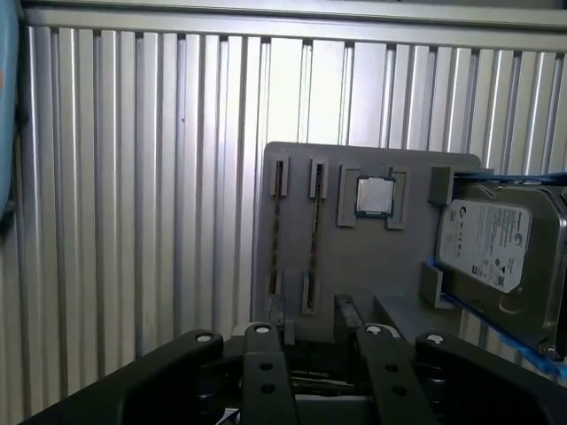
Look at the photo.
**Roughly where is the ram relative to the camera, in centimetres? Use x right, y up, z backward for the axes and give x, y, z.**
[2.9, -2.1, -33.4]

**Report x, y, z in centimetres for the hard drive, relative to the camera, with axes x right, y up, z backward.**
[14.9, -1.9, -24.4]

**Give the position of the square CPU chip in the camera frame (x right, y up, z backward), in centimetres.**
[8.3, 1.9, -32.0]

